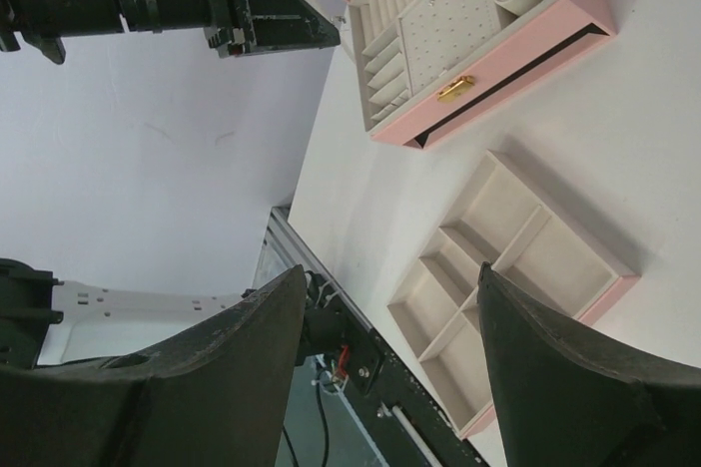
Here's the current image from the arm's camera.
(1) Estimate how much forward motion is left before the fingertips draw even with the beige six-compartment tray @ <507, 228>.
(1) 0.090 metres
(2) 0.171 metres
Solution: 2
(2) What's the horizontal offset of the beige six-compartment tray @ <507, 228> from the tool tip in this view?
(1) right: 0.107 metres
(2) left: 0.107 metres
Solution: 1
